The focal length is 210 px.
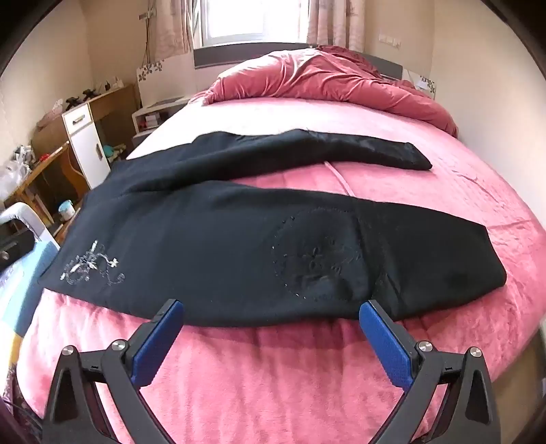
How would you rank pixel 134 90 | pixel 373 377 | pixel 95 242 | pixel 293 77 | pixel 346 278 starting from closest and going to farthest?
pixel 373 377, pixel 346 278, pixel 95 242, pixel 293 77, pixel 134 90

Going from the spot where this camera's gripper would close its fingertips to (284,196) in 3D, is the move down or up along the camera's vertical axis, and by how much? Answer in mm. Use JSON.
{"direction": "up", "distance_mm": 95}

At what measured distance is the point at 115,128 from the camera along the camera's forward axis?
4.582ft

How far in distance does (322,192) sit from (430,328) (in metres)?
0.24

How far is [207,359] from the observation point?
0.17 meters

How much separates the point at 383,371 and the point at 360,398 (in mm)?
37

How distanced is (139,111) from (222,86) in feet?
3.44

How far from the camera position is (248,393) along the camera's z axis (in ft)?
0.50

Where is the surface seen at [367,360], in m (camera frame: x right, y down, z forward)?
(0.095, 0.122, 0.168)

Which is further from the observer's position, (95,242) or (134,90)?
(134,90)

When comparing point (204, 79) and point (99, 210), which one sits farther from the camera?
point (204, 79)

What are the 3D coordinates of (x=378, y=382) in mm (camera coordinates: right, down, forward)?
(104, 143, 150)

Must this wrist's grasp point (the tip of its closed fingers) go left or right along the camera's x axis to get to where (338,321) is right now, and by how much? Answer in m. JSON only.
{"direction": "right", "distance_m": 0.068}

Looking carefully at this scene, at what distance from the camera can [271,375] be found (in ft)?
0.54

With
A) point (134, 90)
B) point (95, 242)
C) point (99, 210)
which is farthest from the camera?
point (134, 90)

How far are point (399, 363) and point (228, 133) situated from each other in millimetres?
518

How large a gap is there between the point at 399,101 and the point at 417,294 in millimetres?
1163

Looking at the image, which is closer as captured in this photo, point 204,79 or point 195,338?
point 195,338

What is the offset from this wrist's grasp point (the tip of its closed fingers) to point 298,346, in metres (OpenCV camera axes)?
(0.025, 0.070, 0.055)

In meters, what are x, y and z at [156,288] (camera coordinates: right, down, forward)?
(-0.129, 0.057, 0.206)

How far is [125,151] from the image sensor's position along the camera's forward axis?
4.644 feet

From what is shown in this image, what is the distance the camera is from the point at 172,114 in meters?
1.40

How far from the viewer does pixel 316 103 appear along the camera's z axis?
32.08 inches

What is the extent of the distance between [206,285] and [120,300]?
0.12 meters

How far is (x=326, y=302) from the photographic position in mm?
197

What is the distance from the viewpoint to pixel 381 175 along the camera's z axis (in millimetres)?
369

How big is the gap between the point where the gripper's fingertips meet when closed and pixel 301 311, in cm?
7.7
